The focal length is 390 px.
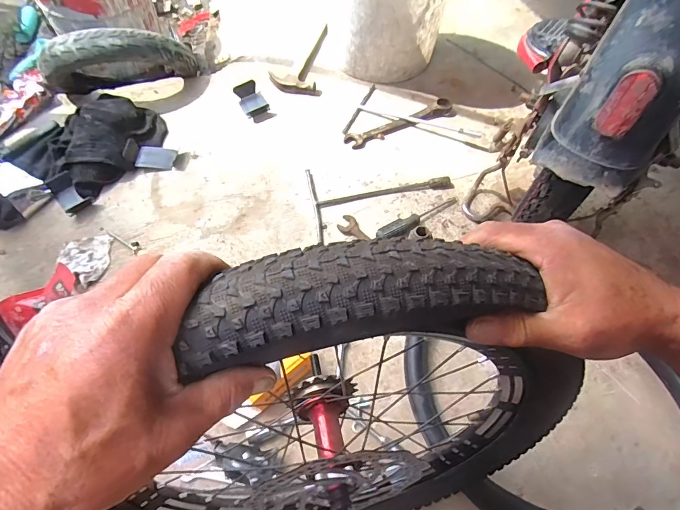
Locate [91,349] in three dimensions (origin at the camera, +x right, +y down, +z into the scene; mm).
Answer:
(-102, 39, 161)

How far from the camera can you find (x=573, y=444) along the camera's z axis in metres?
0.574

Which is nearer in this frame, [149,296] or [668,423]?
[149,296]

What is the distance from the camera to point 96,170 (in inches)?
34.16

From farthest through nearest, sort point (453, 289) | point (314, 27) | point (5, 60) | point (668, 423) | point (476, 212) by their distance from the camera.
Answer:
point (5, 60), point (314, 27), point (476, 212), point (668, 423), point (453, 289)

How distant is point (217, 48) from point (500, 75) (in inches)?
34.29

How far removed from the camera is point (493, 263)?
23.0 centimetres

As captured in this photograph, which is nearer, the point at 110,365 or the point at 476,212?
the point at 110,365

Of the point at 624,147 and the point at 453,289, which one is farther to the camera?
the point at 624,147

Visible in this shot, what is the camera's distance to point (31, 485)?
146mm

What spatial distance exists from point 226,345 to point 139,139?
2.912 feet

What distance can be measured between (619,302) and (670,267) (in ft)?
2.493

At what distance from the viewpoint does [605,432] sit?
57.9 cm

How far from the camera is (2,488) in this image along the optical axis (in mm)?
144

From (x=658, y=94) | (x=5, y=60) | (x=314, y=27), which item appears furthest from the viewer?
(x=5, y=60)

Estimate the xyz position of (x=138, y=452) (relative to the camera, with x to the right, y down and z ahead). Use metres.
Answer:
(-0.085, 0.083, 0.166)

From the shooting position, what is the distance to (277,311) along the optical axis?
192 mm

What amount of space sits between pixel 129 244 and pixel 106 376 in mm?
695

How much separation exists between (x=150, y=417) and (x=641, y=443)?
0.700m

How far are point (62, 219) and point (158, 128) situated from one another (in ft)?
0.979

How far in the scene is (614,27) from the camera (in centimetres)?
42.4

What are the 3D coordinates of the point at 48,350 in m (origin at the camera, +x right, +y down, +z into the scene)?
(-0.121, 0.039, 0.163)

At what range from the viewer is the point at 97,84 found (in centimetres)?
120.1
